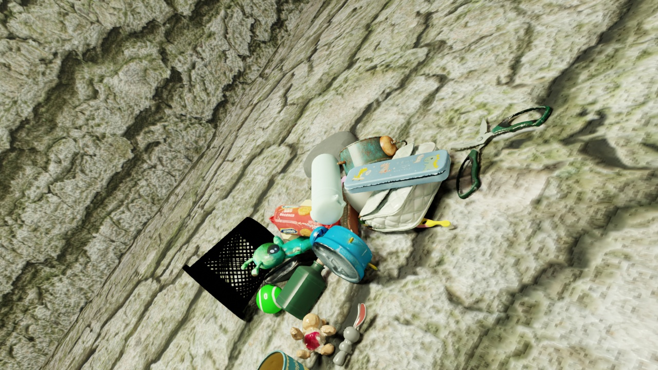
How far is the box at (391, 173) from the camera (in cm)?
88.7
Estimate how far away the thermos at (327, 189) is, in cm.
101.1
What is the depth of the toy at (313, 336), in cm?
88.3
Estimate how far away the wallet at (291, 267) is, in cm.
107.1
